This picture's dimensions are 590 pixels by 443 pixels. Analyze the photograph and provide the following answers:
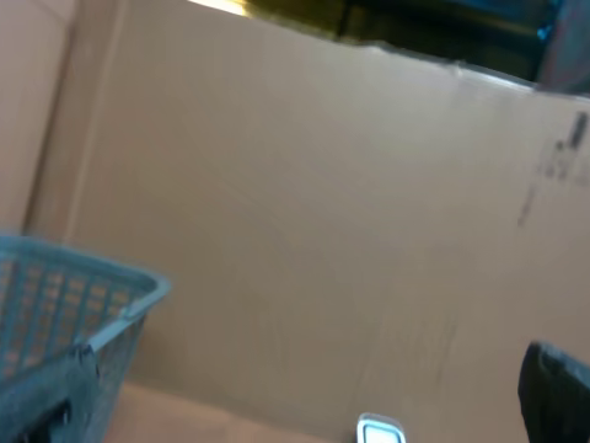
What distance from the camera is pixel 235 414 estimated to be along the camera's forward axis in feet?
2.47

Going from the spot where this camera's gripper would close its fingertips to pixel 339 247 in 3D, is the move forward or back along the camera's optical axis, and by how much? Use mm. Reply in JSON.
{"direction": "forward", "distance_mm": 670}

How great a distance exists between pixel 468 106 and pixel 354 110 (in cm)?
20.6

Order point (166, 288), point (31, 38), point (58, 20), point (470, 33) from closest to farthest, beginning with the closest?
point (166, 288)
point (31, 38)
point (58, 20)
point (470, 33)

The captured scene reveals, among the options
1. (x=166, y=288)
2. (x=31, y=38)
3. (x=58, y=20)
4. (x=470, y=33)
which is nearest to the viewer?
(x=166, y=288)

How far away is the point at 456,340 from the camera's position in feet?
2.51

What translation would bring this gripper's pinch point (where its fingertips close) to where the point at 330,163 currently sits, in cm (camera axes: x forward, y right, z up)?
(65.3, 6.5, 14.3)

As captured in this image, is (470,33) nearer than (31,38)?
No

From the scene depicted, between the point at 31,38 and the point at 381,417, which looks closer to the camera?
the point at 31,38

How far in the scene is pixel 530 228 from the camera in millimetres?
731

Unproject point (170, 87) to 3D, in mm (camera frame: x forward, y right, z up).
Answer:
(760, -237, 253)

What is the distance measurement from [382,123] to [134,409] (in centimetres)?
67.0

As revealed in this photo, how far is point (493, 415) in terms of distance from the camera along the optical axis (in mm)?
773

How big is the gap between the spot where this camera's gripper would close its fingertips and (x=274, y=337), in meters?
0.73

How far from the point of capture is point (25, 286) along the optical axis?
1.968 ft

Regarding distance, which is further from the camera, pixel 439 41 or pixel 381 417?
pixel 439 41

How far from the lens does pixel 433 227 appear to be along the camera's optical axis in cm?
74.5

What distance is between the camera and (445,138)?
72.5 cm

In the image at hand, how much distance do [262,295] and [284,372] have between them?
16.2cm

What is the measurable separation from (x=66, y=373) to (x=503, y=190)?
2.567ft

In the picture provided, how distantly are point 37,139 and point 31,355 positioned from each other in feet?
1.30

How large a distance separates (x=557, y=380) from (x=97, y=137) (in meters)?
0.85

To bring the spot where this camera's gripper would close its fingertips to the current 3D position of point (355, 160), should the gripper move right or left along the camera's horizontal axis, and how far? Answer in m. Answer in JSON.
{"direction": "right", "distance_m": 0.113}

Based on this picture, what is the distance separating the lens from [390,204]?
747 mm

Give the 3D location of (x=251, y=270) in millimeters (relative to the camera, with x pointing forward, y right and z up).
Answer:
(785, -85, -95)

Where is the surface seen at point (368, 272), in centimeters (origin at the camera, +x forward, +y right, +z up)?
(76.5, 14.0, -9.8)

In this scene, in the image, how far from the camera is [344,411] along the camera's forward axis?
79.8 cm
